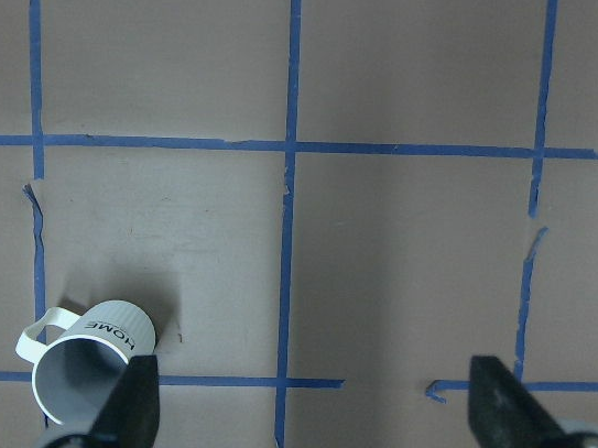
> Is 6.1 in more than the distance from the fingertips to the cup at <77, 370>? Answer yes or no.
no
